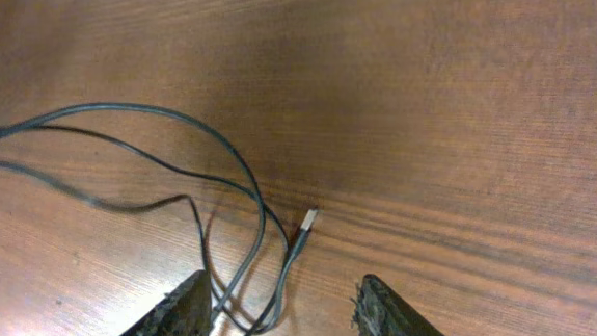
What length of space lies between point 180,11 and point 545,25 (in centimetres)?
27.1

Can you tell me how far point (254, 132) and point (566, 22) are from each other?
0.182m

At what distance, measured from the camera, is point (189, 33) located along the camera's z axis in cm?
28.8

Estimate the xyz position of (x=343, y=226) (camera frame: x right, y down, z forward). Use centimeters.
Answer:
(2.6, 3.5, 20.2)

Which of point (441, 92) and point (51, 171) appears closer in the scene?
point (441, 92)

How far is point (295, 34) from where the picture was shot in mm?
234

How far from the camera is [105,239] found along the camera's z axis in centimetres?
31.2

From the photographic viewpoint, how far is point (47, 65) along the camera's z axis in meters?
0.412

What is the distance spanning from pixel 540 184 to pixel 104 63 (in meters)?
0.389

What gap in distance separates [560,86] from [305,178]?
0.139 m

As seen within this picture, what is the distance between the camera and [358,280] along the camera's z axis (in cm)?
19.4

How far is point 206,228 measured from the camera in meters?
0.253

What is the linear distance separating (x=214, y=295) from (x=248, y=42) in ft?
0.623

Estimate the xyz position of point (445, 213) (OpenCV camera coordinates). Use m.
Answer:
(0.076, 0.024, 0.177)

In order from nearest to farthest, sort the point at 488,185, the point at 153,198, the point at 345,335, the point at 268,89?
the point at 488,185 < the point at 345,335 < the point at 268,89 < the point at 153,198

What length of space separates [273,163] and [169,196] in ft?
0.340

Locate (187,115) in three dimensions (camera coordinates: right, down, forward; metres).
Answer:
(-0.092, -0.043, 0.275)

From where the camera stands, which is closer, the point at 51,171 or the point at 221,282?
the point at 221,282

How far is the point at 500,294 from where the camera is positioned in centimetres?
16.1

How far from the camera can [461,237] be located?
0.172m

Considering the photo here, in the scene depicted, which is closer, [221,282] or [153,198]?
[221,282]

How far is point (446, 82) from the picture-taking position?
18.4cm

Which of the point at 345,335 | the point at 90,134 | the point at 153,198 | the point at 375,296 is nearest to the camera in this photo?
the point at 375,296
